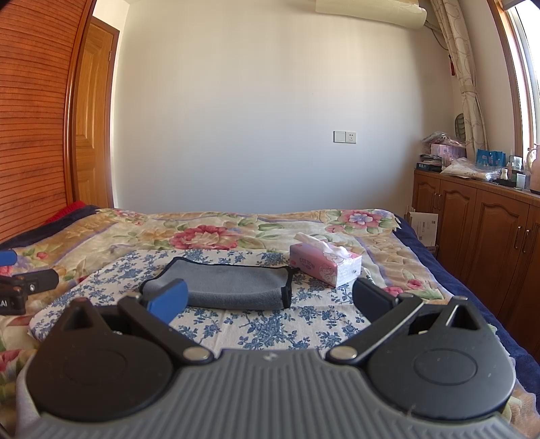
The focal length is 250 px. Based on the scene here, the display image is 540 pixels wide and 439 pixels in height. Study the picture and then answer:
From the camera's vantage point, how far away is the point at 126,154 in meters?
1.86

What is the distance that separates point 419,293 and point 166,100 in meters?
2.05

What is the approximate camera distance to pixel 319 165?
1795 millimetres

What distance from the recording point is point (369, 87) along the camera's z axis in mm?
1602

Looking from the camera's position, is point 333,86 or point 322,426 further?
point 333,86

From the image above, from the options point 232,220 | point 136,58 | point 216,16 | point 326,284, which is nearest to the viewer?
point 326,284

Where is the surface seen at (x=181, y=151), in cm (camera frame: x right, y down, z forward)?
(-70.8, -55.0, 182.9)

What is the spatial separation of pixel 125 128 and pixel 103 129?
0.21 meters

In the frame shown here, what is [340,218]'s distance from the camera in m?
1.05

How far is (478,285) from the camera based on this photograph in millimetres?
935

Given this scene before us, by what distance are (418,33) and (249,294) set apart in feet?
7.75

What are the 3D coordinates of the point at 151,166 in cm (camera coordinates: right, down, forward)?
(-99.3, -45.1, 187.6)

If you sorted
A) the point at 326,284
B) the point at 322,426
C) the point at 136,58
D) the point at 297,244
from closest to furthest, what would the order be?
the point at 322,426 → the point at 326,284 → the point at 297,244 → the point at 136,58

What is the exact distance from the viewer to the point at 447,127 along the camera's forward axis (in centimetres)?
160.2

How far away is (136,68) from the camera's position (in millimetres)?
1642

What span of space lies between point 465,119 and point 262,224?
158.1 centimetres

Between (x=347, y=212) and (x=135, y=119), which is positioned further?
(x=135, y=119)

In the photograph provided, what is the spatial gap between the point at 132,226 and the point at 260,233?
1.864 feet

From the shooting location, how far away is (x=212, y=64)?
162.5cm

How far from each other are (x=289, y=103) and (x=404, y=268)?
4.842 ft

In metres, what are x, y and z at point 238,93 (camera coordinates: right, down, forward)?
(-0.245, -0.954, 1.684)

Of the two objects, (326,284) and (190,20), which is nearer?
(326,284)

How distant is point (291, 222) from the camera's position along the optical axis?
1044 millimetres
